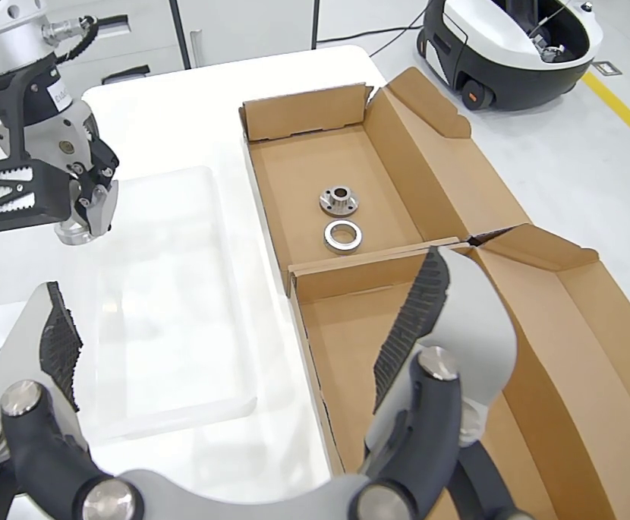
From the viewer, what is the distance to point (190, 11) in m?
0.876

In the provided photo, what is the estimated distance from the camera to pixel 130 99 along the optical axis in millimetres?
664

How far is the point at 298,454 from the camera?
1.235 feet

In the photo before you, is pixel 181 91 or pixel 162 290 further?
pixel 181 91

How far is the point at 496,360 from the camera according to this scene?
8.4cm

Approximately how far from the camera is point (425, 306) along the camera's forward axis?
3.65 inches

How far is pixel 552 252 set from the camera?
0.526m

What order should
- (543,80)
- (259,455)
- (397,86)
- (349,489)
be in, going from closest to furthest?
(349,489)
(259,455)
(397,86)
(543,80)

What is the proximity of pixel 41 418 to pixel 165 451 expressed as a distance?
35.9 centimetres

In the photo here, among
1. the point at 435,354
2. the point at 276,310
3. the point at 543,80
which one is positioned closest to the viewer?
the point at 435,354

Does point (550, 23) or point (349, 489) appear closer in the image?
point (349, 489)

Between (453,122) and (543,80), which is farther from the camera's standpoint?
(543,80)

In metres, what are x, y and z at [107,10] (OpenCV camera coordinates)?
(-0.506, -0.616, 0.812)

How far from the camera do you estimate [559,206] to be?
1521 mm

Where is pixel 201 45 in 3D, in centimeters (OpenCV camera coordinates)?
(-31.1, -58.3, 95.2)

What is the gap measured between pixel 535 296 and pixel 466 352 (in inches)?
17.89

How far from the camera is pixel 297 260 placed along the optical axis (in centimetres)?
49.4

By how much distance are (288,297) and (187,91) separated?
486 millimetres

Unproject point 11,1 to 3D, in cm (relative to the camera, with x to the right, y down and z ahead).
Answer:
(-18.7, -16.3, 19.2)

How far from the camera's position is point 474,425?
0.082 meters

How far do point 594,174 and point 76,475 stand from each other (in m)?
1.992

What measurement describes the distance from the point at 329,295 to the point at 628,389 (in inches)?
15.39

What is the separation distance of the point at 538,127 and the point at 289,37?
1300 mm
